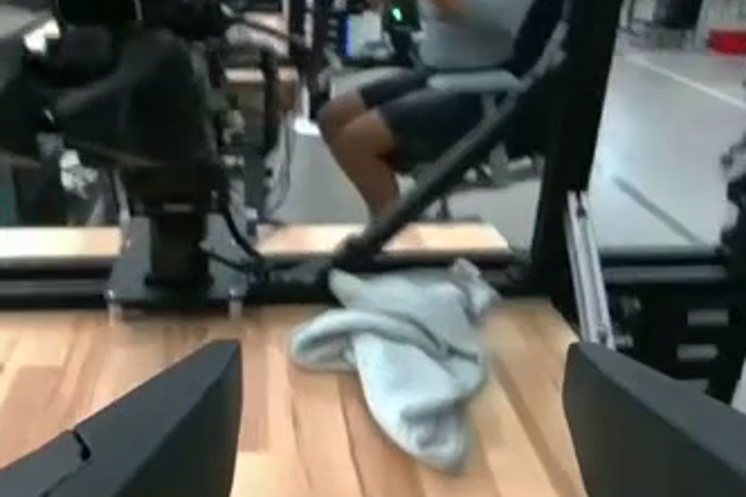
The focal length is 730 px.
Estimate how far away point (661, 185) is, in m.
3.344
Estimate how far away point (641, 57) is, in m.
5.322
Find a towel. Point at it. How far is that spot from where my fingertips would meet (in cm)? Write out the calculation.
Where the fingertips would meet: pixel (418, 378), depth ≈ 11.0 cm
Towel: pixel (403, 327), depth ≈ 59.1 cm
Ahead = object depth − fingertip depth = 59.1 − 11.0 = 48.1 cm
Right of the fingertips ≈ 3.2 cm
Down from the fingertips ≈ 4.2 cm
Total distance = √(ahead² + right² + down²) = √(48.1² + 3.2² + 4.2²) = 48.4 cm
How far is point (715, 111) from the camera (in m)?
4.514
